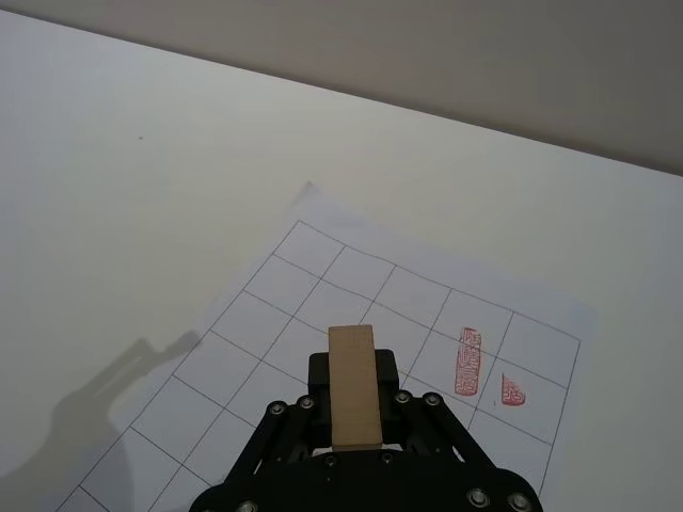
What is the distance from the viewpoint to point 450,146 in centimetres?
35.1

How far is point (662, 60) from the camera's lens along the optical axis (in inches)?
11.05

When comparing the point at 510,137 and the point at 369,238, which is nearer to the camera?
the point at 369,238

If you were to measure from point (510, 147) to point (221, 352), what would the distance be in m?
0.28

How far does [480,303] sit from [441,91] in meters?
0.20

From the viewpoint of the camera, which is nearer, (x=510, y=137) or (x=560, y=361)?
(x=560, y=361)

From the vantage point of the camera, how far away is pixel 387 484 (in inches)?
4.33

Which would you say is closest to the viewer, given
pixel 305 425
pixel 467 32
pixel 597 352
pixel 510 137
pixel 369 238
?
pixel 305 425

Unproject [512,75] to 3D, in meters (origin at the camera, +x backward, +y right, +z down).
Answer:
(-0.333, 0.138, -0.145)

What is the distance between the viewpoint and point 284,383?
23.6 cm

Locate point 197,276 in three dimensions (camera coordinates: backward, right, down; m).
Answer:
(-0.283, -0.095, 0.014)

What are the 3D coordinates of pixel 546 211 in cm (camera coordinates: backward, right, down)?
(-30.6, 15.2, -3.3)

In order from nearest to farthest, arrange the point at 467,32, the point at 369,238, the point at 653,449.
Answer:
1. the point at 653,449
2. the point at 369,238
3. the point at 467,32

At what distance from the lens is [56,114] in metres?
0.40

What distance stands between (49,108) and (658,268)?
536 mm

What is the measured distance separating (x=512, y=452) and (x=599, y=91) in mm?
267

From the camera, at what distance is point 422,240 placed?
0.972 ft

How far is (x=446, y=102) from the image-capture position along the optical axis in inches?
14.77

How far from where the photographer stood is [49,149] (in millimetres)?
371

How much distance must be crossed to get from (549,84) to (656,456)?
26.1cm

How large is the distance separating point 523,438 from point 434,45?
29.8 centimetres

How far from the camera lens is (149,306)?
0.27m

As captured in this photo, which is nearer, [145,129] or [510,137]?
[510,137]
